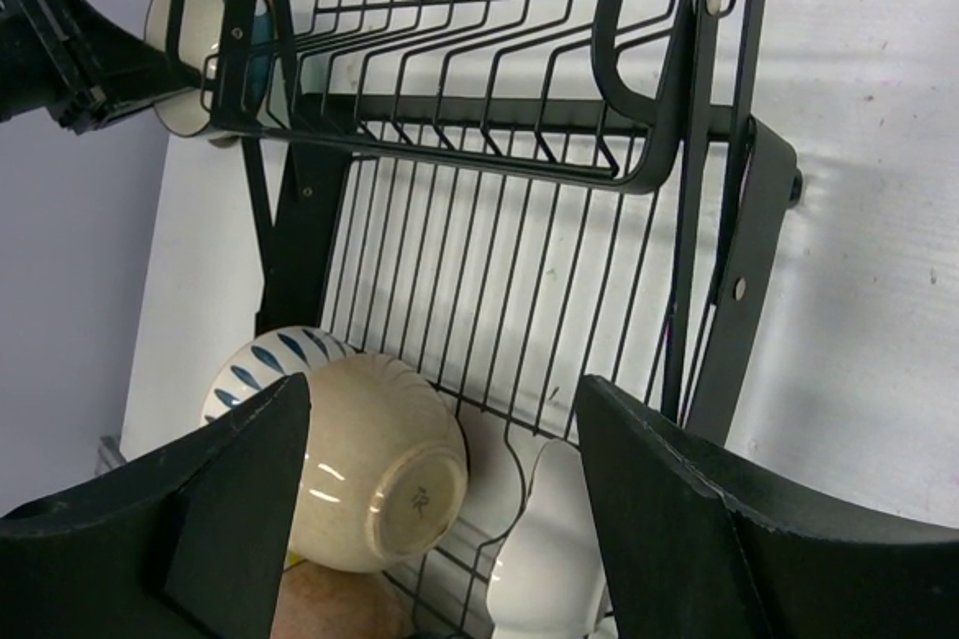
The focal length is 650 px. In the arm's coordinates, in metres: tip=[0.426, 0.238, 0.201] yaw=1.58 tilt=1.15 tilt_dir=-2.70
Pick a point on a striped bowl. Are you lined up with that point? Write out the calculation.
Striped bowl: at (263, 367)
Where the gripper would land if lowered straight down: (675, 384)
Gap right in the picture ≈ -0.218 m
Gap up in the picture ≈ 0.009 m
Picture right, in the arm's axes = (cos(yaw), sin(yaw)) = (cos(1.58), sin(1.58)) = (-0.009, 1.000)
Picture up, in the arm's axes = (-sin(yaw), cos(yaw)) = (-1.000, -0.009)
Move = gap right × picture right + gap up × picture up = -0.218 × (-0.009, 1.000) + 0.009 × (-1.000, -0.009) = (-0.007, -0.218) m
Goal = tip + move = (0.426, 0.238) + (-0.007, -0.218) = (0.419, 0.020) m
Distance to move = √((-0.007)² + (-0.218)²) = 0.218 m
Lined up (within 0.02 m)? 0.218 ≥ 0.02, so no
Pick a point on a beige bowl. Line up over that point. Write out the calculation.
Beige bowl: at (377, 467)
Where the gripper would land if lowered straight down: (675, 384)
Gap right in the picture ≈ -0.125 m
Gap up in the picture ≈ -0.038 m
Picture right, in the arm's axes = (cos(yaw), sin(yaw)) = (cos(1.58), sin(1.58)) = (-0.009, 1.000)
Picture up, in the arm's axes = (-sin(yaw), cos(yaw)) = (-1.000, -0.009)
Move = gap right × picture right + gap up × picture up = -0.125 × (-0.009, 1.000) + (-0.038) × (-1.000, -0.009) = (0.039, -0.125) m
Goal = tip + move = (0.426, 0.238) + (0.039, -0.125) = (0.465, 0.113) m
Distance to move = √(0.039² + (-0.125)²) = 0.131 m
Already lined up (within 0.02 m)? 0.131 ≥ 0.02, so no
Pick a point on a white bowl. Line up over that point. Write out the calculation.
White bowl: at (558, 556)
Where the gripper would land if lowered straight down: (675, 384)
Gap right in the picture ≈ -0.046 m
Gap up in the picture ≈ -0.068 m
Picture right, in the arm's axes = (cos(yaw), sin(yaw)) = (cos(1.58), sin(1.58)) = (-0.009, 1.000)
Picture up, in the arm's axes = (-sin(yaw), cos(yaw)) = (-1.000, -0.009)
Move = gap right × picture right + gap up × picture up = -0.046 × (-0.009, 1.000) + (-0.068) × (-1.000, -0.009) = (0.068, -0.045) m
Goal = tip + move = (0.426, 0.238) + (0.068, -0.045) = (0.494, 0.193) m
Distance to move = √(0.068² + (-0.045)²) = 0.082 m
Already lined up (within 0.02 m)? 0.082 ≥ 0.02, so no
